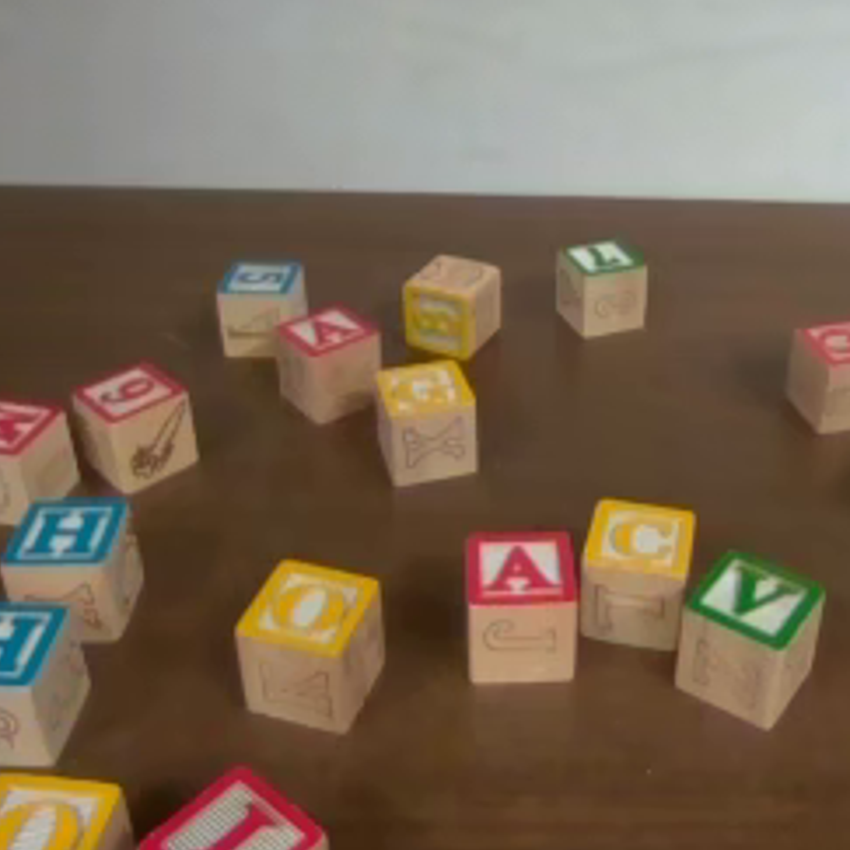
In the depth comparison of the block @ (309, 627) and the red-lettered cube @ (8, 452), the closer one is the block.
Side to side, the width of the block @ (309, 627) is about 4.1 centimeters.
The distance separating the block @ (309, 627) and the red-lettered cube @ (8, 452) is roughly 13.4 centimeters.
